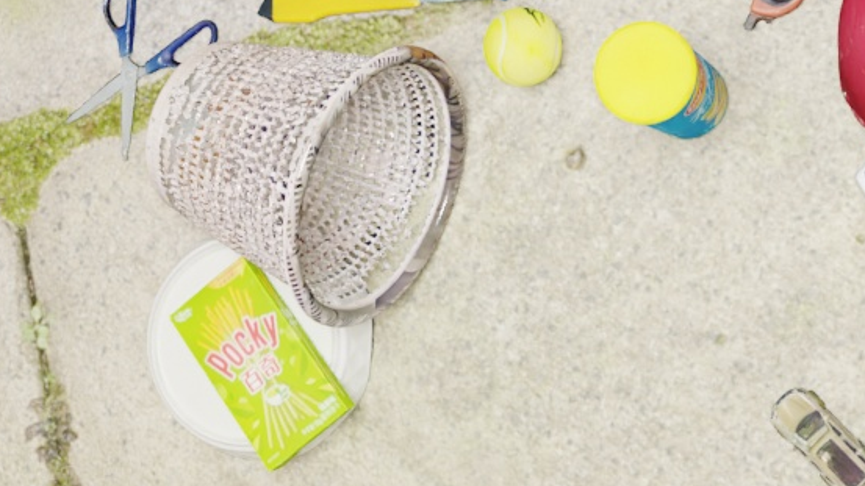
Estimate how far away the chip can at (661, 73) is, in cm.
107.4
